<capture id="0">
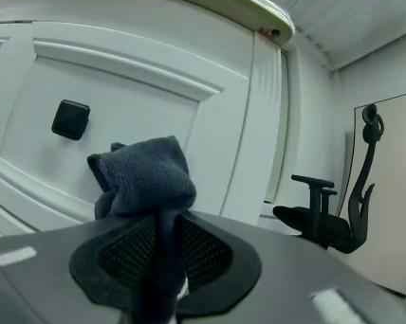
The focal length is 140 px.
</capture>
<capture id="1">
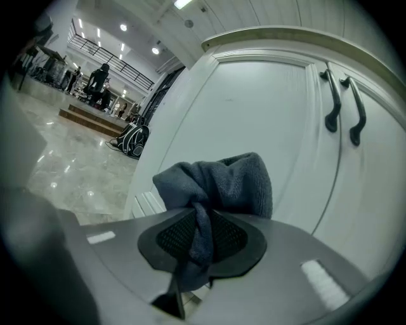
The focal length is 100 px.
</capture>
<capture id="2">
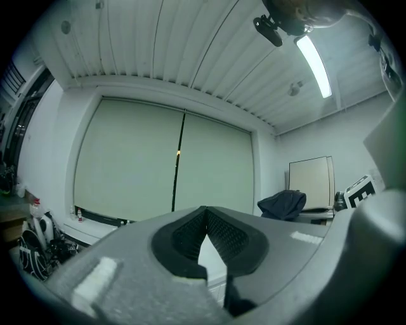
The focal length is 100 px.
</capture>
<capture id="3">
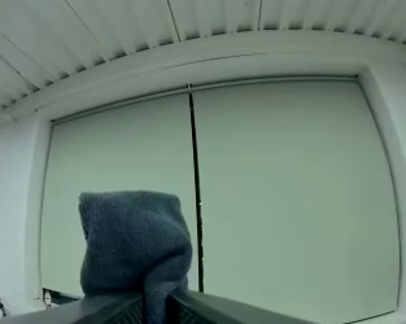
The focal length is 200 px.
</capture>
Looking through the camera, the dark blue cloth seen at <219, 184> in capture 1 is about 3.7 inches away.
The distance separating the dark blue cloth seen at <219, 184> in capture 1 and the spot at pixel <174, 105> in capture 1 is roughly 7.8 inches.
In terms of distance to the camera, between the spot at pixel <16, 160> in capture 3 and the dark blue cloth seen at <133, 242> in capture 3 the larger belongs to the spot at pixel <16, 160> in capture 3.
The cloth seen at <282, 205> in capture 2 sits 6.6 inches from the camera.
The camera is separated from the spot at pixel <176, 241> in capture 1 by 2.6 inches.
